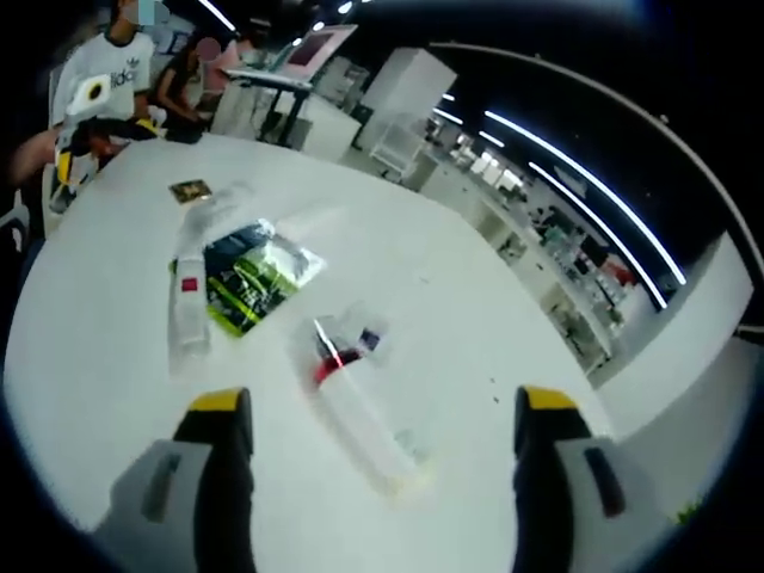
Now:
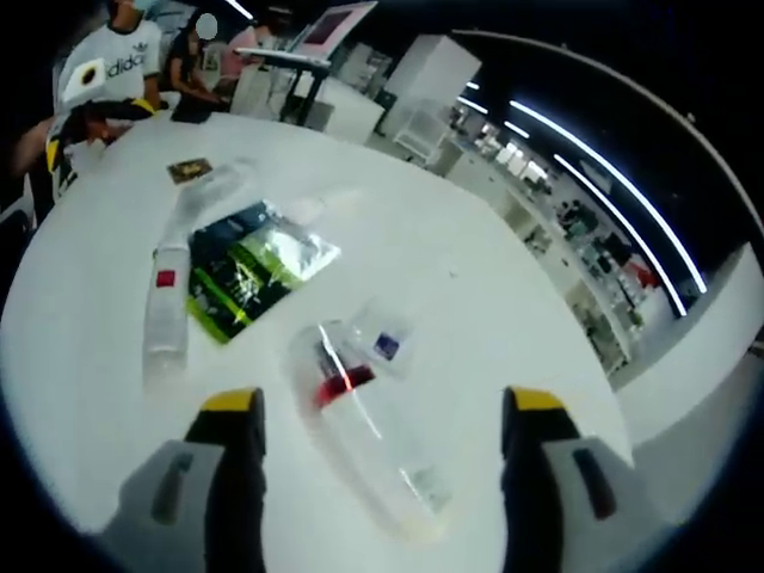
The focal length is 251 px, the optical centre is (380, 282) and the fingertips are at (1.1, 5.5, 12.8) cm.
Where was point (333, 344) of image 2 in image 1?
[327, 335]
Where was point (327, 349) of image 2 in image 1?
[323, 338]
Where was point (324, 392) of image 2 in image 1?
[323, 369]
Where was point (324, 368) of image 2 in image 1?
[321, 354]
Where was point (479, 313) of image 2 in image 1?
[451, 315]
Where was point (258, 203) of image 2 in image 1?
[254, 222]
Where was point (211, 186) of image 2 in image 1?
[214, 208]
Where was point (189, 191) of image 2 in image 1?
[194, 211]
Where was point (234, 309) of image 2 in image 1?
[245, 310]
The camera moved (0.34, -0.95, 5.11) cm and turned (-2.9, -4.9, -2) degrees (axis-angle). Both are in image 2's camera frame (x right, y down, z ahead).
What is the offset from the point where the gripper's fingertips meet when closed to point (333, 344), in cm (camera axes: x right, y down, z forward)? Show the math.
Same point in image 1: (327, 335)
Lens distortion: small
Without the rotation = (327, 335) rotated by (2.9, 4.9, 2) degrees = (348, 320)
Disparity in y = 320 - 344 = -24 px
Pixels from centre = 320 - 282 = 38 px
Depth = (focal length * move down - pixels from centre * move ahead) / disparity = (251 * (-0.95) - 38 * 5.11) / (-24) = (-238.45 - 194.18) / (-24) = -432.63 / (-24) = 18.0 cm
Right of the camera ~ -3.5 cm
Down from the camera ~ 4.6 cm
From the fingertips = (right, down, depth) - fingertips = (-3.5, 4.6, 18.0) - (1.1, 5.5, 12.8) = (-4.6, -0.9, 5.2) cm
Between the fingers? no
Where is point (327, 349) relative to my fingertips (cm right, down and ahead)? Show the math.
Same point in image 1: (323, 338)
Lens distortion: small
Without the rotation = (323, 338) rotated by (2.9, 4.9, 2) degrees = (344, 322)
Disparity in y = 322 - 349 = -27 px
Pixels from centre = 322 - 282 = 40 px
Depth = (focal length * move down - pixels from centre * move ahead) / disparity = (251 * (-0.95) - 40 * 5.11) / (-27) = (-238.45 - 204.4) / (-27) = -442.85 / (-27) = 16.4 cm
Right of the camera ~ -3.6 cm
Down from the camera ~ 4.5 cm
From the fingertips = (right, down, depth) - fingertips = (-3.6, 4.5, 16.4) - (1.1, 5.5, 12.8) = (-4.7, -1.0, 3.6) cm
Between the fingers? no
